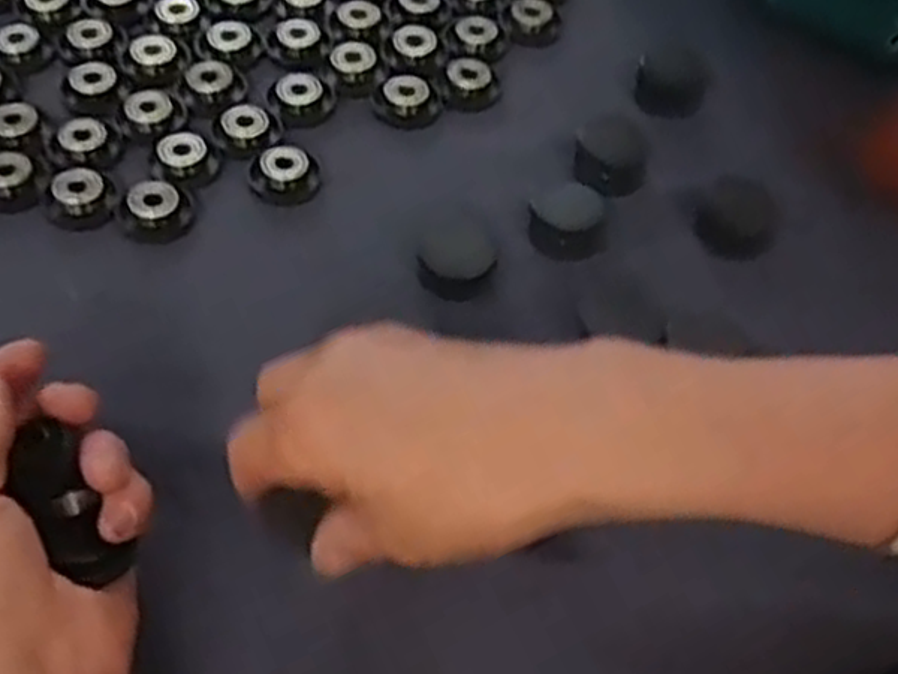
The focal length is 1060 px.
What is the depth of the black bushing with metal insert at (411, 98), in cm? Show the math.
Endpoints: (373, 100), (440, 100)
Actual size ≈ 3.2 cm
Apparent size = 440 − 373 = 67 px
Distance = focal length × actual size / apparent size = 1060 × 3.2 / 67 = 50.6 cm
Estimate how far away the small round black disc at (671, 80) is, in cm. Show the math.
Endpoints: (635, 80), (708, 80)
Actual size ≈ 3.6 cm
Apparent size = 708 − 635 = 73 px
Distance = focal length × actual size / apparent size = 1060 × 3.6 / 73 = 52.3 cm
